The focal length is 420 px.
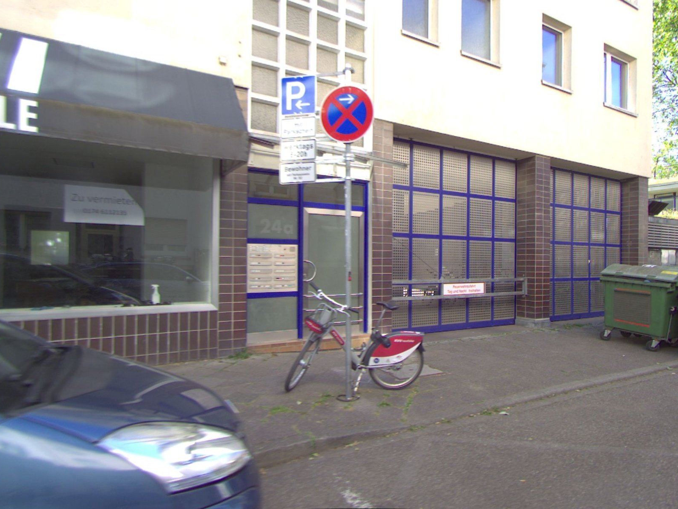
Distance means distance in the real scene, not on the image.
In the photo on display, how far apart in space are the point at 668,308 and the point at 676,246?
2510 cm

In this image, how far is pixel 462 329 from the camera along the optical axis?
323 inches

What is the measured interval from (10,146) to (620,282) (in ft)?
36.6

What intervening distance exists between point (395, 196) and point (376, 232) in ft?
3.87

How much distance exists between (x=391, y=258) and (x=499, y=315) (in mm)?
3260

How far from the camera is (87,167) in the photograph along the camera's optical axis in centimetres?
920

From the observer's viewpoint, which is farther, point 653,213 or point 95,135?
point 653,213

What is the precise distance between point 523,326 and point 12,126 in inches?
339

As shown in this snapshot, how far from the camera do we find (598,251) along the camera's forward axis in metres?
10.9

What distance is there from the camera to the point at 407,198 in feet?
26.3

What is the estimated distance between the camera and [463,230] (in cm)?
868

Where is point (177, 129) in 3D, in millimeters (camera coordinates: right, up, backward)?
(-1661, 1244, -4450)

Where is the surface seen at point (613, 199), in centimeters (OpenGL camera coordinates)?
(775, 150, -1131)

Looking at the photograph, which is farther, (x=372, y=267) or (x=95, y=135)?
(x=372, y=267)

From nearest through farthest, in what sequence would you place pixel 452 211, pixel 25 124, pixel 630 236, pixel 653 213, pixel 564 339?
1. pixel 25 124
2. pixel 564 339
3. pixel 452 211
4. pixel 630 236
5. pixel 653 213

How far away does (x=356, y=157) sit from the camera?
5927 mm

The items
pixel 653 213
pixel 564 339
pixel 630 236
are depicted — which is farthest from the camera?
pixel 653 213

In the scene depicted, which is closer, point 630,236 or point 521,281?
point 521,281

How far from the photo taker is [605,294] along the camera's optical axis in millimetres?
7788

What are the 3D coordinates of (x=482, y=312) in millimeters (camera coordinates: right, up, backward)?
(3174, -1227, -9013)

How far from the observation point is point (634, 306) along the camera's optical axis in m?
7.31

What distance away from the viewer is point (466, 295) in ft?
29.0

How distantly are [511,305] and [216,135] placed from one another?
7562mm
